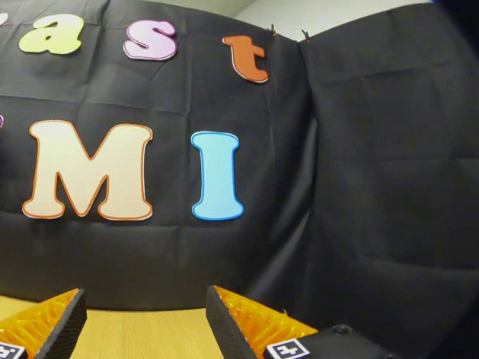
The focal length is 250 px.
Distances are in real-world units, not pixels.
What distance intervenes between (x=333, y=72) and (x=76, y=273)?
135.7 cm

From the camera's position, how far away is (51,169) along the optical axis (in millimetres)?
505

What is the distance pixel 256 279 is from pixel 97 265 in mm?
580

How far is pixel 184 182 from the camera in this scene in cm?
72.2

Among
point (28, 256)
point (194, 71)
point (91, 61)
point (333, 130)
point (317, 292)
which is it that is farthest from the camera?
point (333, 130)

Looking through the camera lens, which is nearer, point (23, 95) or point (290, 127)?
point (23, 95)

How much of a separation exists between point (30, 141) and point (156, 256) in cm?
53.7

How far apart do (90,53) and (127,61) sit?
0.136 m

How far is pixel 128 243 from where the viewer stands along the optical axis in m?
0.611

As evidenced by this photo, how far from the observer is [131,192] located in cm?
63.1

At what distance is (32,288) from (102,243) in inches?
11.71

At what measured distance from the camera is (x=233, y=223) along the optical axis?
2.588 feet

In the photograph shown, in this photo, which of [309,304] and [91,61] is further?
[309,304]

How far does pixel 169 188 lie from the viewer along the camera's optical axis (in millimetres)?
694

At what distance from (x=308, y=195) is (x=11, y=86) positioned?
118.2 cm

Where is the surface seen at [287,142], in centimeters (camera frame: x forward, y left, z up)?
(95.9, -20.0, 16.5)

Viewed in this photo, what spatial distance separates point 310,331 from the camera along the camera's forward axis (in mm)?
96

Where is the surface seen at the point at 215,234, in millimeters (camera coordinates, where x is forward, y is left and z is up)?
(750, 70, -196)

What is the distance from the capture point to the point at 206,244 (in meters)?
0.731

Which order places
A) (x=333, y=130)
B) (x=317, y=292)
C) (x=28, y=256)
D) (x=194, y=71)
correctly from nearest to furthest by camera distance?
(x=28, y=256) → (x=194, y=71) → (x=317, y=292) → (x=333, y=130)

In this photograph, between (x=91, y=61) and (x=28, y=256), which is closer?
(x=28, y=256)

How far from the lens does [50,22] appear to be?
20.33 inches

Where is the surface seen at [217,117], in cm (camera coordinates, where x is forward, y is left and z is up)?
(82.0, 6.6, 24.1)
